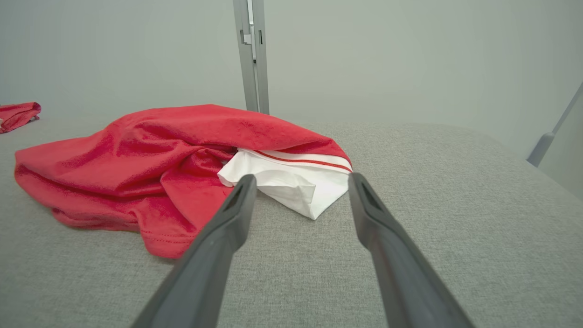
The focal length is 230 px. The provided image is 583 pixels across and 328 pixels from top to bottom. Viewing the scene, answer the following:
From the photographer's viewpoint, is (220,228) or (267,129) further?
(267,129)

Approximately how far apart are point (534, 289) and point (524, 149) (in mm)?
857

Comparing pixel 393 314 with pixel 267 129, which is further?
pixel 267 129

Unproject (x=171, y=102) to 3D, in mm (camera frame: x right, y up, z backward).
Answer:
(-400, 204, -766)

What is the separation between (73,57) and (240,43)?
0.550 metres

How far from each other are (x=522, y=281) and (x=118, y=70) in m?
1.005

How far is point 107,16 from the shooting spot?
63.5cm

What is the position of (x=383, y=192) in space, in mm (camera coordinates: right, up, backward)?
(108, -34, -269)

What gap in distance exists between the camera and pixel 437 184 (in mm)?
283

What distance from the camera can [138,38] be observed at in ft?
2.178

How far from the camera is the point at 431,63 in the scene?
25.49 inches

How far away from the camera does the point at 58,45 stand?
683 mm

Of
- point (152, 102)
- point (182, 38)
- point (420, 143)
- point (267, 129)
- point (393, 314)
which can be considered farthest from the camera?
point (152, 102)

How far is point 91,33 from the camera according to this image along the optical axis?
662mm

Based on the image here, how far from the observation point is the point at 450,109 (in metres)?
0.716

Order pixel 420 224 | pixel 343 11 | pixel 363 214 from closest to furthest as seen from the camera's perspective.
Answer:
pixel 363 214 → pixel 420 224 → pixel 343 11

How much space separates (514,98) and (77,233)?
1044 millimetres

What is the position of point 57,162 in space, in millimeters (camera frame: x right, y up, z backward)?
(-259, 2, -246)

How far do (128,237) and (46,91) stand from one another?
959mm

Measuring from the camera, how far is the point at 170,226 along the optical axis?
19.9 cm

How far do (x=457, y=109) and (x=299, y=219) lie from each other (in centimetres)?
74.2

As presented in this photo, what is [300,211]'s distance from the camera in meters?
0.232

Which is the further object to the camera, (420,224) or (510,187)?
(510,187)
